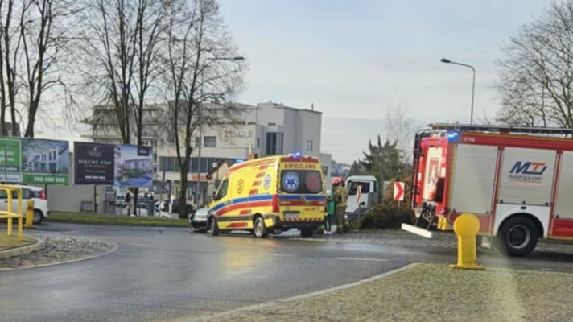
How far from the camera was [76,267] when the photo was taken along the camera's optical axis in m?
11.3

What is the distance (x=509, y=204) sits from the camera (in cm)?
1469

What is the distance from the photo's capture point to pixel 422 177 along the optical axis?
16.1 m

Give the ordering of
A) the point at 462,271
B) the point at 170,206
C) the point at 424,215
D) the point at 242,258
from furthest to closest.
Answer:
the point at 170,206
the point at 424,215
the point at 242,258
the point at 462,271

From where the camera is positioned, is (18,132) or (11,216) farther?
(18,132)

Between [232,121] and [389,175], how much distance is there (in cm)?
1958

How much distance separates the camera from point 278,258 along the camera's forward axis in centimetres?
1319

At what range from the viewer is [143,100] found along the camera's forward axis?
39.5 m

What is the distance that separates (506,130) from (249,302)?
10026 mm

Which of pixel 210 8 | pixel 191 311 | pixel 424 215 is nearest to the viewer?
pixel 191 311

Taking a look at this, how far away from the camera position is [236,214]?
21452mm

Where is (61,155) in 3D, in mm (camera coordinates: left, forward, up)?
(13095, 35199, 304)

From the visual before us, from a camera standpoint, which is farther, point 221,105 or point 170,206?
point 170,206

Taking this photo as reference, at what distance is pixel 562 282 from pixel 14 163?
100ft

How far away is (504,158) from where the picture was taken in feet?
48.5

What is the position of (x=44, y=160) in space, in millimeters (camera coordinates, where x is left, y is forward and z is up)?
(13719, 34283, 22)

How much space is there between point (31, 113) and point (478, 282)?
31.6 meters

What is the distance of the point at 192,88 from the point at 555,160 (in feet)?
91.9

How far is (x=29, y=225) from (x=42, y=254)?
11005 mm

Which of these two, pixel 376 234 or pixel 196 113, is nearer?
pixel 376 234

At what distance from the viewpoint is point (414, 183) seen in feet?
54.1

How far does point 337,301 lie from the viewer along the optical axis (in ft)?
25.2

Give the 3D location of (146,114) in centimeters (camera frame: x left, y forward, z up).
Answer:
(1179, 5086, 388)
